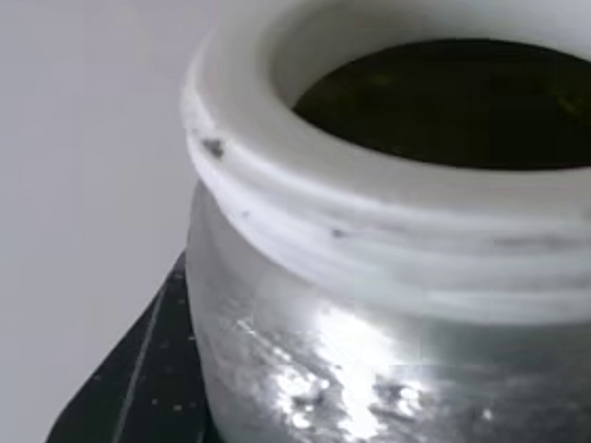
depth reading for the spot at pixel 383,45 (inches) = 2.6
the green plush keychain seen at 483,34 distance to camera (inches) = Green plush keychain not visible
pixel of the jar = 492,347
